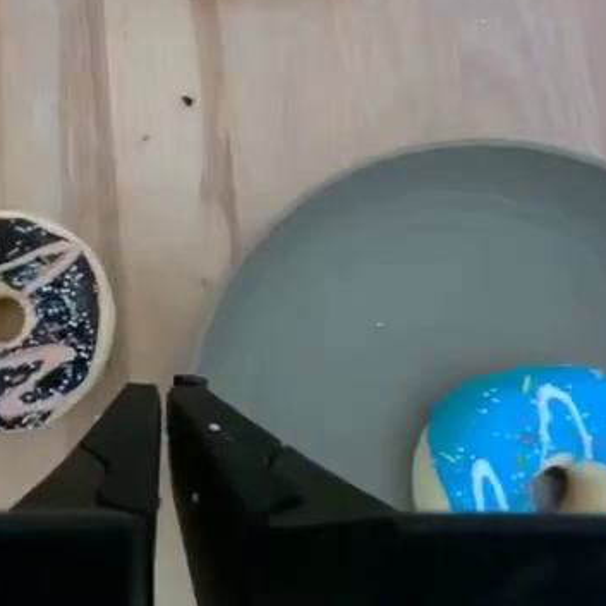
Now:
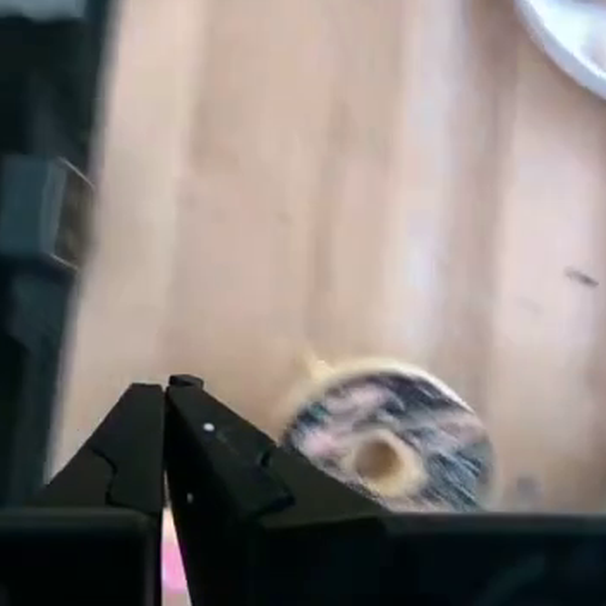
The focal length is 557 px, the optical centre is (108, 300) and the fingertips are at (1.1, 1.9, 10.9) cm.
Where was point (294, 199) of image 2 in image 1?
out of view
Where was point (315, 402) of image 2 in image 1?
out of view
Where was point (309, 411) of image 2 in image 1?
out of view
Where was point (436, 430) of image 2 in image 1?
[30, 264]
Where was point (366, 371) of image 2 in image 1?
out of view
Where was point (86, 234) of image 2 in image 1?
out of view
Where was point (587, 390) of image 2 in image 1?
[203, 205]
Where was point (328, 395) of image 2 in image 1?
out of view
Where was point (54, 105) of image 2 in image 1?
out of view
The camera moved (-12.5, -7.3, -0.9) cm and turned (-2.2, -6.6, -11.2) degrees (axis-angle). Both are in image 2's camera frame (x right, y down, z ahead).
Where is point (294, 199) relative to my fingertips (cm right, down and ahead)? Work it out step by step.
In image 1: out of view, so can't triangulate
Depth by eye: about 25.7 cm
Right of the camera = (x - centre x) * depth / focal length = (294 - 108) * 25.7 / 557 = 8.6 cm
Down from the camera = (y - centre y) * depth / focal length = (199 - 300) * 25.7 / 557 = -4.7 cm
From the fingertips = (right, down, depth) - fingertips = (8.6, -4.7, 25.7) - (1.1, 1.9, 10.9) = (7.5, -6.6, 14.8) cm
Is that point where the fingertips would close? no
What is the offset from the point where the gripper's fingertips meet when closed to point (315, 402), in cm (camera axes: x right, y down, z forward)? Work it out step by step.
In image 1: out of view, so can't triangulate
Depth by eye: about 21.9 cm
Right of the camera = (x - centre x) * depth / focal length = (315 - 108) * 21.9 / 557 = 8.1 cm
Down from the camera = (y - centre y) * depth / focal length = (402 - 300) * 21.9 / 557 = 4.0 cm
From the fingertips = (right, down, depth) - fingertips = (8.1, 4.0, 21.9) - (1.1, 1.9, 10.9) = (7.0, 2.1, 11.0) cm
Is that point where the fingertips would close? no
